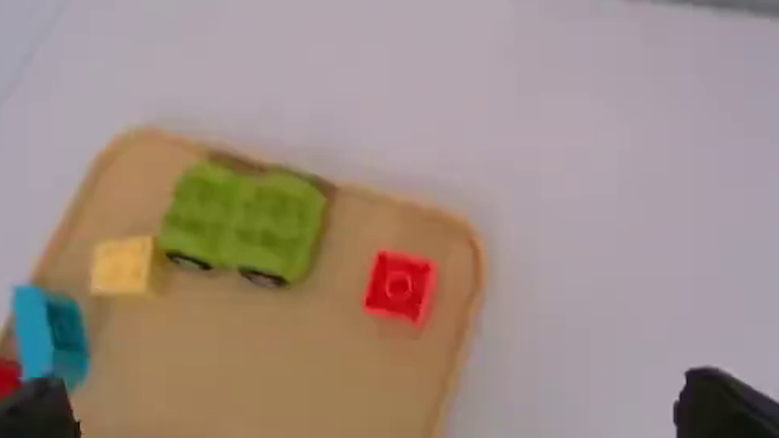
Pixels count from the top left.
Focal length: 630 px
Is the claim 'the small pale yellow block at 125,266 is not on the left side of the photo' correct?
no
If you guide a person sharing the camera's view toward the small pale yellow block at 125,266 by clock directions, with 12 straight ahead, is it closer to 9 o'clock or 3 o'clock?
9 o'clock
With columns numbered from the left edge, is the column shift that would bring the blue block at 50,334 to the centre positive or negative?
positive
